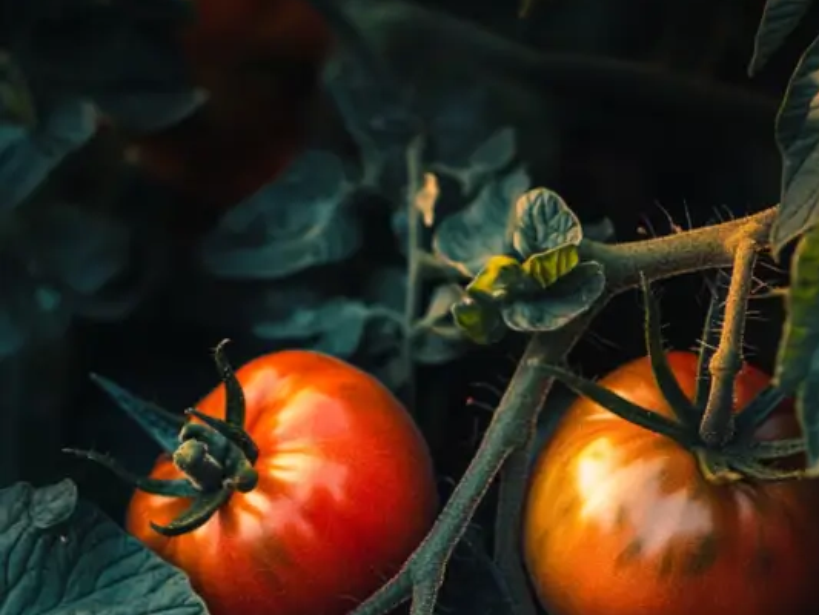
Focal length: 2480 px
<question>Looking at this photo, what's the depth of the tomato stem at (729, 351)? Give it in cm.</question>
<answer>That's 49.3 cm.</answer>
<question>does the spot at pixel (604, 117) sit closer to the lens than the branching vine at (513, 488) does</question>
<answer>No.</answer>
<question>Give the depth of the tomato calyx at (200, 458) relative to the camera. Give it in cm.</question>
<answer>The depth is 51.3 cm.</answer>
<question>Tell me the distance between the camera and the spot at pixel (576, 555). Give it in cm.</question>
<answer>About 50.9 cm.</answer>
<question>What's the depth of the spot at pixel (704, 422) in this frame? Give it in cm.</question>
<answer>It's roughly 50.0 cm from the lens.</answer>
